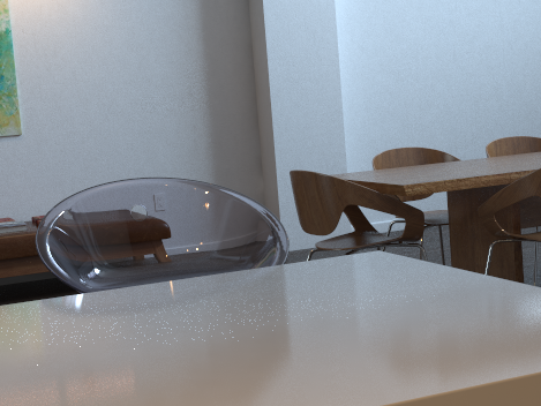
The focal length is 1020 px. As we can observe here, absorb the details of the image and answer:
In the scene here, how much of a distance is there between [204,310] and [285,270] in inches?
13.2

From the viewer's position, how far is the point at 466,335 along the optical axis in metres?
1.28

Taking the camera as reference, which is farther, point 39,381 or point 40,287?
point 40,287

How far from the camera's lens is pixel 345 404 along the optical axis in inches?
41.0

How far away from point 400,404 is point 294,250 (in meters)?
6.89

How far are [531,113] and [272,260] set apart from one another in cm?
732

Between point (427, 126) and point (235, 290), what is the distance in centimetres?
710

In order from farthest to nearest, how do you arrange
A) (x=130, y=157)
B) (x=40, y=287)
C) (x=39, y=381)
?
(x=130, y=157)
(x=40, y=287)
(x=39, y=381)

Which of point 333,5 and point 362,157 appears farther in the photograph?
point 362,157

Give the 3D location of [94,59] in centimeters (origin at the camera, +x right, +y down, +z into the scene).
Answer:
(-130, -106, 758)

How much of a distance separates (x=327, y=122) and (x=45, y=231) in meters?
5.93

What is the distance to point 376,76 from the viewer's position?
8.44 m

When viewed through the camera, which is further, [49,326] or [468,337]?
[49,326]

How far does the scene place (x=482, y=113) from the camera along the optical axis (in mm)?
8845

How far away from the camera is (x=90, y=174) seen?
25.0 feet

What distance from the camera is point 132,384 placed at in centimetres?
119

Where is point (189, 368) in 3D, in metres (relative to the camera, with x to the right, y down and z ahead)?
(-0.10, 0.20, 1.24)

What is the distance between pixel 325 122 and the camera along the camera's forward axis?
797 centimetres

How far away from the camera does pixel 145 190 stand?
7.80 ft

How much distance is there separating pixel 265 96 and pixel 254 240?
5.65 metres

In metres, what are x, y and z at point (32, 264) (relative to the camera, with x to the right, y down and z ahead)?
(-1.53, 0.40, 6.65)

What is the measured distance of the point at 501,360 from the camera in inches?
45.4

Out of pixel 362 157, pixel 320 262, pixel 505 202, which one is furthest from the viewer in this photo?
pixel 362 157
